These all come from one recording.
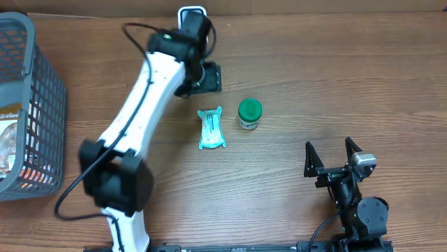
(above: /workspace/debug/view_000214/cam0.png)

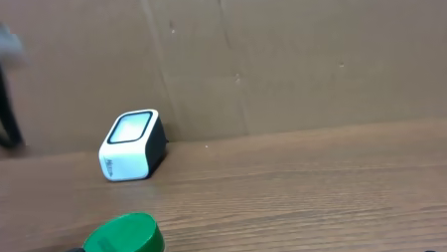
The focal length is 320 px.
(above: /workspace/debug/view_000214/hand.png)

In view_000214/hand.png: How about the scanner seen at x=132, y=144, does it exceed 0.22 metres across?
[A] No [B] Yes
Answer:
A
